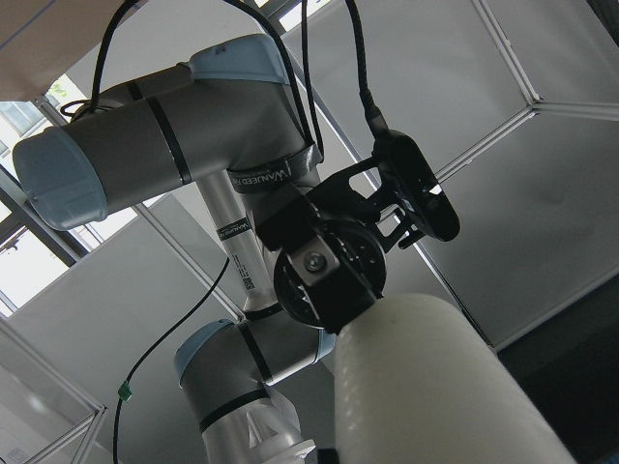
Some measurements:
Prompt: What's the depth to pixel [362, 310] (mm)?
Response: About 170 millimetres from the camera.

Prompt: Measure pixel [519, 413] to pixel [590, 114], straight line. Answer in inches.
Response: roughly 51.1 inches

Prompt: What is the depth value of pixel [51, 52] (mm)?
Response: 1046 millimetres, roughly.

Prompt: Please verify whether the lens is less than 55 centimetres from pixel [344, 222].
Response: yes

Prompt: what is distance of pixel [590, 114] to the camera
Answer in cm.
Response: Depth: 117.8 centimetres.

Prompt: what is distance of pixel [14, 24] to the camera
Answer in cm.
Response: 82.2 centimetres.

